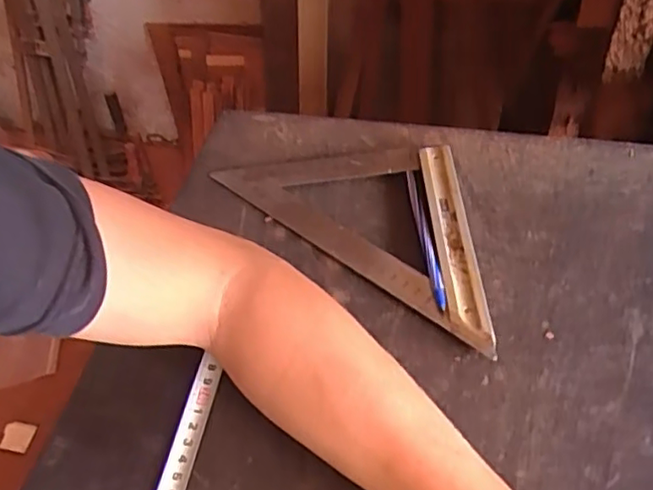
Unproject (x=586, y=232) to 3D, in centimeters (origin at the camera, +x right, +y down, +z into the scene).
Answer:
(18.5, -0.9, 45.4)

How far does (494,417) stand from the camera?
37.1cm

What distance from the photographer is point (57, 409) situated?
128.2 cm

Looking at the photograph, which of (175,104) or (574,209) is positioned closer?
(574,209)

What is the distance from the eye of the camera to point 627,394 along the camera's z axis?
0.372m

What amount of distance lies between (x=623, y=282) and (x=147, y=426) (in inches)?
12.51

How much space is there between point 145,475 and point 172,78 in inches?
49.83

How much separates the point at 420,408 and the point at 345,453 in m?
0.044

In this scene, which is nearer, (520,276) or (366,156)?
(520,276)

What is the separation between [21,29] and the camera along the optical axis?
55.97 inches

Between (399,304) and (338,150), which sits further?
(338,150)

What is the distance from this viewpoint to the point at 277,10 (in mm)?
1289

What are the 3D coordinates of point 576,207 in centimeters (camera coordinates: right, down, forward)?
(18.5, -2.8, 47.3)

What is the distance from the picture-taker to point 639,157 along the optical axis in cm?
49.7

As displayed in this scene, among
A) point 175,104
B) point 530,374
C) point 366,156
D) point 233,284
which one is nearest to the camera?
point 233,284

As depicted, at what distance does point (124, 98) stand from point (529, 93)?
38.21 inches

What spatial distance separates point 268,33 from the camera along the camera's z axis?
52.78 inches

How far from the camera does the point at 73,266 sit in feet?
0.963

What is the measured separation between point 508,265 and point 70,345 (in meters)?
1.096

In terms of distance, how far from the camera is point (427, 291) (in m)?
0.423

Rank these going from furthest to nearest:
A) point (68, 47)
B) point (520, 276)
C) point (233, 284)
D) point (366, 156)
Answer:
point (68, 47) > point (366, 156) > point (520, 276) > point (233, 284)

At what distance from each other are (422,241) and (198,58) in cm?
110.2

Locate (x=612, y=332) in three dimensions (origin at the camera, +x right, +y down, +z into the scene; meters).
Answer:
(0.179, 0.055, 0.400)
